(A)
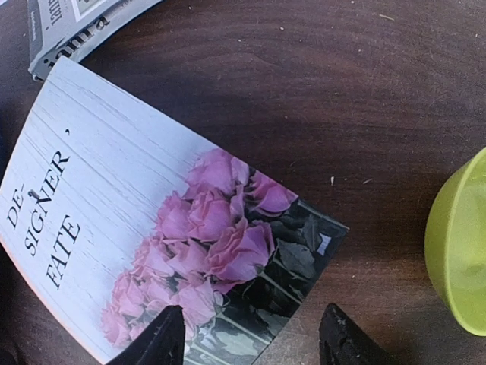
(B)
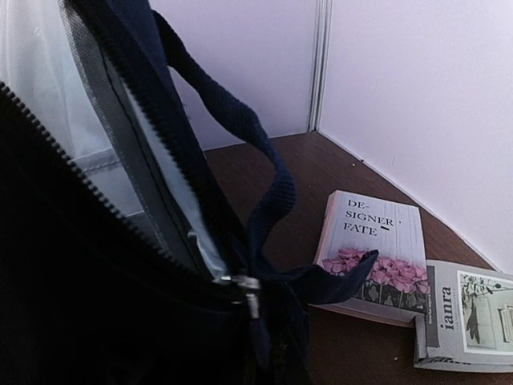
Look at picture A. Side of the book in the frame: left.
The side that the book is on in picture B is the right.
